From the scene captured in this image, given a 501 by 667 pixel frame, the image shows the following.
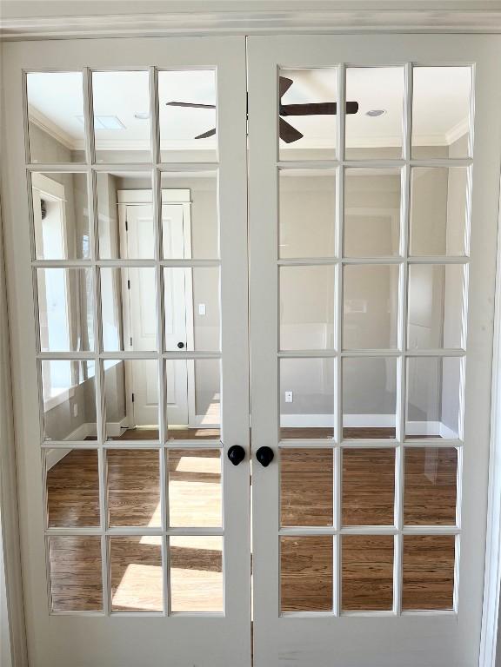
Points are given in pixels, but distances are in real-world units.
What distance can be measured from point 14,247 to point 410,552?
180 centimetres

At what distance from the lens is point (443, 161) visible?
152 centimetres

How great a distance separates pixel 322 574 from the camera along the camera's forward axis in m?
1.67

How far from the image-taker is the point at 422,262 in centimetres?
155

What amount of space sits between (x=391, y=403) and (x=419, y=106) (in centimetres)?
103

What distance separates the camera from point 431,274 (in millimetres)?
1568

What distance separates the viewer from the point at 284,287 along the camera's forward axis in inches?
61.3

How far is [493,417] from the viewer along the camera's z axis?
158cm

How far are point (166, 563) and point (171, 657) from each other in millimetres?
346

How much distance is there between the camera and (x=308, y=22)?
1420 mm

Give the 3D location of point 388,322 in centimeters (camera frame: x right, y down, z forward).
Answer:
(49, -4, 158)

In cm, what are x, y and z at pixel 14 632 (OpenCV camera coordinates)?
(-84, 107, 159)

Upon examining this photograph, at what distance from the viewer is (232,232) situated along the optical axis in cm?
153

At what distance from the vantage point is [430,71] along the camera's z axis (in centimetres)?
151

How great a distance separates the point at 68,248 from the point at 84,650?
147 cm

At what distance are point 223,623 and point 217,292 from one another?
1.20 m

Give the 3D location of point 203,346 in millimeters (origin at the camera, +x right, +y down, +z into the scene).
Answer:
(-164, 44, 1573)

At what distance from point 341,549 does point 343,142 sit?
4.68 ft
